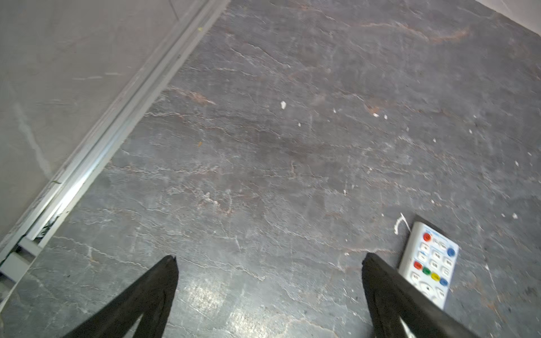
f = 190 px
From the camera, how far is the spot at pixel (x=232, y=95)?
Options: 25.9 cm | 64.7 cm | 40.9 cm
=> 25.9 cm
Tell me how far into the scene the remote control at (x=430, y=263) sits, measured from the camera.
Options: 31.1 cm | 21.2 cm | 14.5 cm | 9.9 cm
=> 21.2 cm
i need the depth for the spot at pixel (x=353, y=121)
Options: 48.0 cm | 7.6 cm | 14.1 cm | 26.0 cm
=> 26.0 cm
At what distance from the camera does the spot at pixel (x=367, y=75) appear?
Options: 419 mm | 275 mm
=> 275 mm
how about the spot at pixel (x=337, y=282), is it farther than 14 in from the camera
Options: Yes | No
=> No
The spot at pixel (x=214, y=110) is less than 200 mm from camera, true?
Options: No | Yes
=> No
